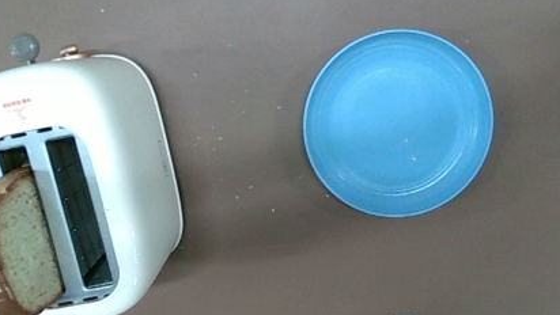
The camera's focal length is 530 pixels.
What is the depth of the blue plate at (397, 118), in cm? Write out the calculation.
Actual size ≈ 19.9 cm
Edge pixels: (303, 123), (492, 123)
Apparent size = 492 − 303 = 189 px
Depth = focal length × actual size / apparent size = 530 × 19.9 / 189 = 55.8 cm
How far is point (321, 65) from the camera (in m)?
0.567
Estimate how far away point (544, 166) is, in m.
0.579
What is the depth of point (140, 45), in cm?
56.7
